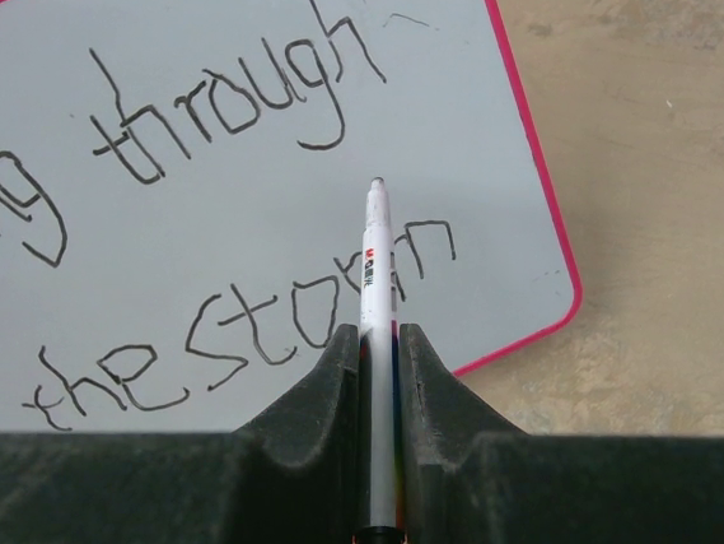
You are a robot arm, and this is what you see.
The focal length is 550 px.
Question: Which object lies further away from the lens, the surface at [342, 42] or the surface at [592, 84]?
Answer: the surface at [592, 84]

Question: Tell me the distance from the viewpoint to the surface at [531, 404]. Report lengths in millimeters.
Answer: 370 mm

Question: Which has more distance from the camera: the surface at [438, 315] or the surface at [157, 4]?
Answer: the surface at [438, 315]

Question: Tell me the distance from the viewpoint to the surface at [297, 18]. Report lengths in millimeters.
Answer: 267 mm

